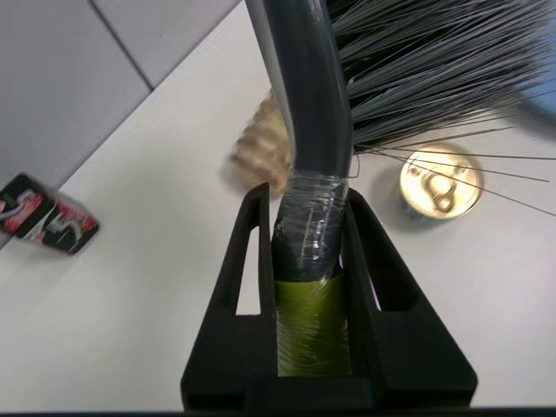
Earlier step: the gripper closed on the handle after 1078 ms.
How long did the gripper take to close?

The gripper took 1078 ms to close on the handle.

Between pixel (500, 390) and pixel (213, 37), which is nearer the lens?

pixel (500, 390)

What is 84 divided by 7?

84 divided by 7 is 12.

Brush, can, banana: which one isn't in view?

Banana

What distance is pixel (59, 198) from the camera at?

31.7 cm

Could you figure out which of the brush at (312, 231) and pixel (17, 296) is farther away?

pixel (17, 296)

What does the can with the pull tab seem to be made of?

Shiny, gold-coloured metal

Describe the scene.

A black gripper holds a brush with stiff grey bristles and clear tape wrapped around its handle. Below it on a white surface are a gold-topped can, a blurry tan ridged object and a dark item with pink markings. Part of something blue shows at the right edge.

